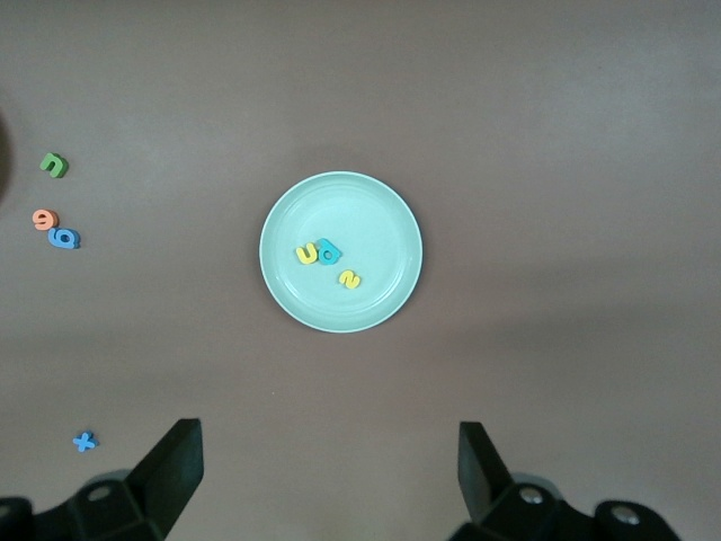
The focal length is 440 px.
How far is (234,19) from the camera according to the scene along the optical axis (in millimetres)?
508

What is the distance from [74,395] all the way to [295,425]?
30.6cm

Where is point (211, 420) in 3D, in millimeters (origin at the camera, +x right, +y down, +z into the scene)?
(-211, 206, 601)

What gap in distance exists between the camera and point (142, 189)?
0.543 metres

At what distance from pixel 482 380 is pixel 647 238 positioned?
0.279 metres

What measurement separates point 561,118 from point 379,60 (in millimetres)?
232

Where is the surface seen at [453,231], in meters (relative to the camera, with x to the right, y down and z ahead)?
(0.114, -0.051, 0.551)

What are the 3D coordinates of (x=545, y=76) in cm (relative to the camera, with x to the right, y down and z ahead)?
(21.9, -23.5, 51.8)

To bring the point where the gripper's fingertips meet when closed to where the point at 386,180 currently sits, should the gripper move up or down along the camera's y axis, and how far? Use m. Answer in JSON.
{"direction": "up", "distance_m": 0.173}

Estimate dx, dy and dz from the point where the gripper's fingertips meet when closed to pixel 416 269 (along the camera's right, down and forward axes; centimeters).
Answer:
(7.6, -6.3, 37.6)

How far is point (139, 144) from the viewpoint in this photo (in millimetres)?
534

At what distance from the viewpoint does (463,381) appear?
587 mm

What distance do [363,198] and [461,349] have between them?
23.7 cm

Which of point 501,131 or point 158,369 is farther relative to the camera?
point 158,369

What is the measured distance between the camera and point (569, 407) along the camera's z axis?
593mm

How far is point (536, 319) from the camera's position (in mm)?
571

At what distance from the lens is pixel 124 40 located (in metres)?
0.512

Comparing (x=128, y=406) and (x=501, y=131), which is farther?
(x=128, y=406)

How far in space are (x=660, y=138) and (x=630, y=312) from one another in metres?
0.222

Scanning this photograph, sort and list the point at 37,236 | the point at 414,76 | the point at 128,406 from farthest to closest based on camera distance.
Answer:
the point at 128,406 > the point at 37,236 > the point at 414,76

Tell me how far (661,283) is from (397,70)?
434 millimetres

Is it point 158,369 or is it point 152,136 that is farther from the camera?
point 158,369

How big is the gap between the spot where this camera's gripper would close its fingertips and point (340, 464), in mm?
495

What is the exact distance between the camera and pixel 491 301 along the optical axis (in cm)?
56.7

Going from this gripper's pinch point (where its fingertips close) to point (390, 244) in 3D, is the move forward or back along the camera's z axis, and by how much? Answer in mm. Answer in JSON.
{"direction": "forward", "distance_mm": 383}

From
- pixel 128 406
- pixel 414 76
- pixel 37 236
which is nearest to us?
pixel 414 76

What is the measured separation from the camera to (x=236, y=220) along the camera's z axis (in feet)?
1.805
